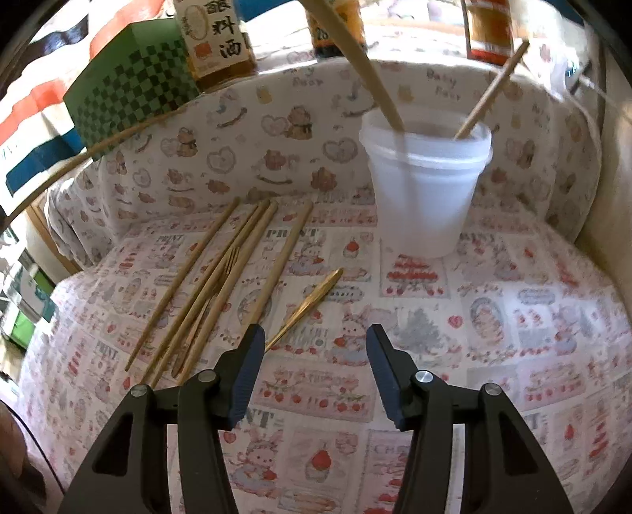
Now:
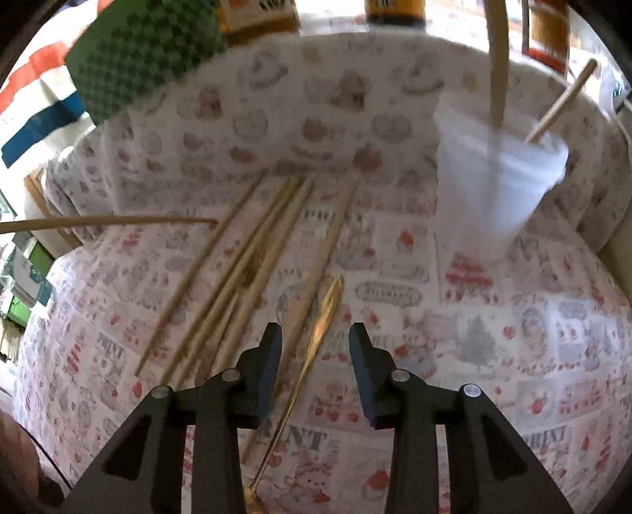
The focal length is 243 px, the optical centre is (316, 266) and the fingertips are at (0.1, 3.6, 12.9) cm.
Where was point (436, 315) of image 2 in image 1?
[376, 309]
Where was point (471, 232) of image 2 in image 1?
[406, 232]
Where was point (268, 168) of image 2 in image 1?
[240, 196]
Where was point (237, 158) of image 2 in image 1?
[213, 189]
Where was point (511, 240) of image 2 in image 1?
[455, 236]
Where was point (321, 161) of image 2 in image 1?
[284, 187]
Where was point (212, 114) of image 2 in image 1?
[190, 152]
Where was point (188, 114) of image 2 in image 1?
[170, 152]
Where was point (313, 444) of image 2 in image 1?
[261, 423]
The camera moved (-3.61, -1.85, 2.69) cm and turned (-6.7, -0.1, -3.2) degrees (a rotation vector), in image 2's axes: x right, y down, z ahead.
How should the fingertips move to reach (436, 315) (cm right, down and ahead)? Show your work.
In image 1: (376, 309)
Lens distortion: too large to triangulate
Estimated depth ≈ 13.9 cm
Right of the camera ≈ 7.7 cm
Down from the camera ≈ 3.1 cm
Offset = (right, down, depth) − fingertips = (7.7, 3.1, 13.9) − (0.1, 3.6, 12.9) = (7.6, -0.5, 1.0) cm
Would the fingertips close on that exact spot? no
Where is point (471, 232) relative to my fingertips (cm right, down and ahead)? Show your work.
In image 1: (406, 232)
Lens distortion: too large to triangulate
Estimated depth ≈ 14.1 cm
Right of the camera ≈ 10.7 cm
Down from the camera ≈ -2.4 cm
Offset = (right, down, depth) − fingertips = (10.7, -2.4, 14.1) − (0.1, 3.6, 12.9) = (10.6, -6.0, 1.2) cm
Would the fingertips close on that exact spot? no
